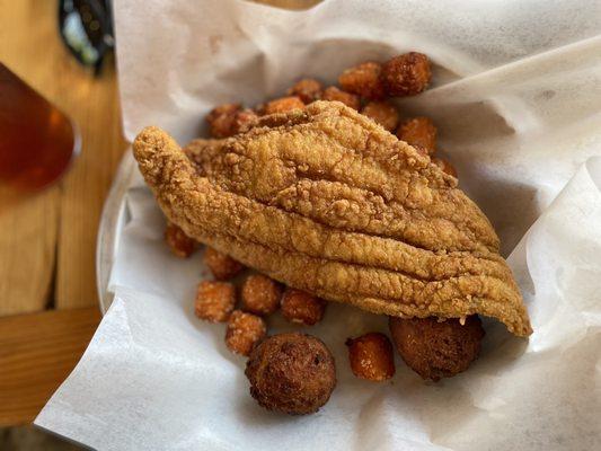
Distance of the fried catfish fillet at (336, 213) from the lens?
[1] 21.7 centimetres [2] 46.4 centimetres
[2]
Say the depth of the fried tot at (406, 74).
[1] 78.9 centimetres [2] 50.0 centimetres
[2]
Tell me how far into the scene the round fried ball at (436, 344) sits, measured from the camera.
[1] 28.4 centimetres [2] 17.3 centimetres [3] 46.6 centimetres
[3]
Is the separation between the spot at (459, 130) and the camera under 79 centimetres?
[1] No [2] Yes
[2]
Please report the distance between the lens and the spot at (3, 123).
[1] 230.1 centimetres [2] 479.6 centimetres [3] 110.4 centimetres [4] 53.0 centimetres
[4]
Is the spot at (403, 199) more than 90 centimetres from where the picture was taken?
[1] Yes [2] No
[2]
